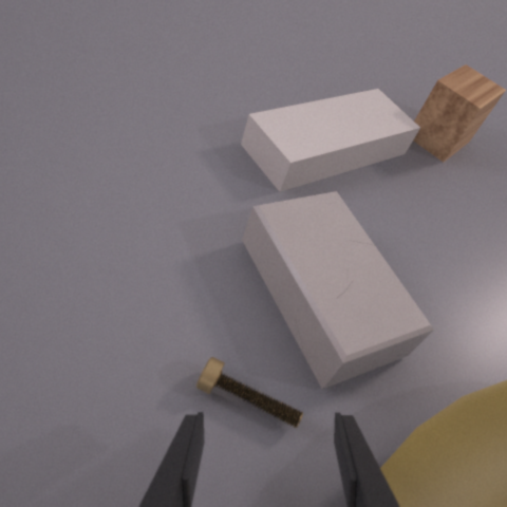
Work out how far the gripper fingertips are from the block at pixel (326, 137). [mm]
roughly 125 millimeters
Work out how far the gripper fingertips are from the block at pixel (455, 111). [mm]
roughly 172 millimeters
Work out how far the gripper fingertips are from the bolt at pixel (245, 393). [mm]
roughly 23 millimeters
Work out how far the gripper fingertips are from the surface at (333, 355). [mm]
roughly 33 millimeters
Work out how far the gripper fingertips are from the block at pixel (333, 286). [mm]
roughly 50 millimeters
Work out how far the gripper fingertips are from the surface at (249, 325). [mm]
roughly 46 millimeters
